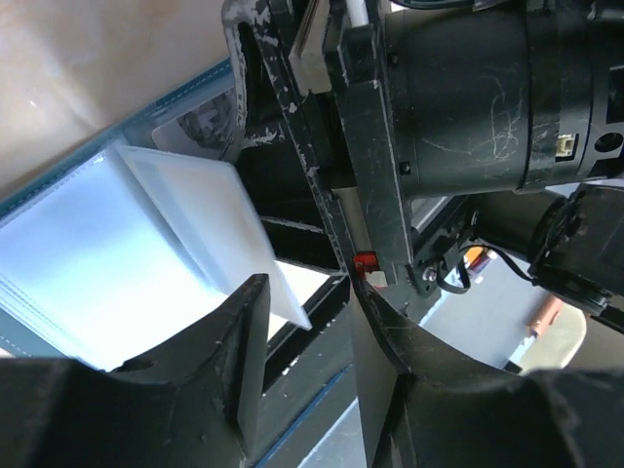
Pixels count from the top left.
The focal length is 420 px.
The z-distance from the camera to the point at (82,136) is 15.3 cm.
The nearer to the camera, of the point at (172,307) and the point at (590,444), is the point at (590,444).
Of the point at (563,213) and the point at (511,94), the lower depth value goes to the point at (511,94).
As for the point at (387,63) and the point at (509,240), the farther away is the point at (509,240).
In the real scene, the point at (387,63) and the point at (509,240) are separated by 28.6 cm, point to point.
